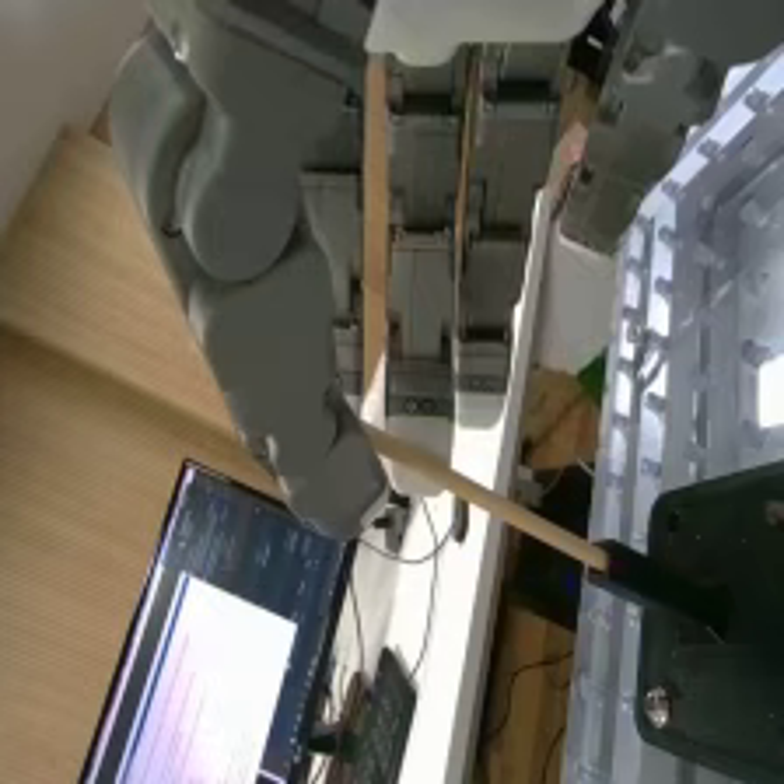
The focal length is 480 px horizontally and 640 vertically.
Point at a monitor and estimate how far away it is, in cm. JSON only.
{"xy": [222, 670], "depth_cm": 78.2}
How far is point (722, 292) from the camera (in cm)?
21.1
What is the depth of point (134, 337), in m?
2.324
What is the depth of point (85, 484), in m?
2.352
